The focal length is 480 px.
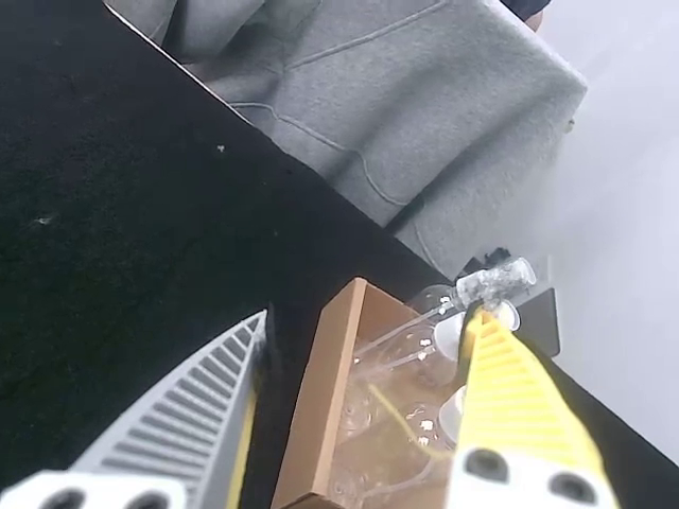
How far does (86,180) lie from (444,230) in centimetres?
44.3

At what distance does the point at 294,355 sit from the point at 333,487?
0.290ft

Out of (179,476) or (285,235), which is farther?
(285,235)

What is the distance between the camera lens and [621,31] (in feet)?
5.609

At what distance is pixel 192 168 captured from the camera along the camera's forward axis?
0.395 metres

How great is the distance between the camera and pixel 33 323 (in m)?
0.259

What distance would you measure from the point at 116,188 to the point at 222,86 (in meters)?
0.395

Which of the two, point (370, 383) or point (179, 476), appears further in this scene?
point (370, 383)

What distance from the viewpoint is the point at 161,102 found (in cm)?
42.0

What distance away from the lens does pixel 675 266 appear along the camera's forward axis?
113.0 cm

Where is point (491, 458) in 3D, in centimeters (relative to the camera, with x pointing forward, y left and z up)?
(8.0, -2.7, -3.5)

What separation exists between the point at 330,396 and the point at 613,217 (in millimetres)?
1457

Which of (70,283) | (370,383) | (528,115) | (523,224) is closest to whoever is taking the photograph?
(70,283)

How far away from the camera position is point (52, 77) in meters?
0.371

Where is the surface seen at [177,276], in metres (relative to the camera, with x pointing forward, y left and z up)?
(0.326, 0.102, -0.018)

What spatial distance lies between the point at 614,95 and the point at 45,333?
1.897 meters

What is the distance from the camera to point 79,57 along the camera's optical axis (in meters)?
0.398

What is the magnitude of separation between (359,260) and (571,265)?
4.253ft

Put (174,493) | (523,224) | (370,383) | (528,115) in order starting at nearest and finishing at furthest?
1. (174,493)
2. (370,383)
3. (528,115)
4. (523,224)

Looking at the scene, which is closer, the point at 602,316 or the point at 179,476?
the point at 179,476

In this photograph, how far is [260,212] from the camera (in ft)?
1.337

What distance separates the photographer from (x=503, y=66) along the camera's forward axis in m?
0.532

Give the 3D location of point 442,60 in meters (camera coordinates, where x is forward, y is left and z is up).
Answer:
(0.559, -0.134, 0.219)
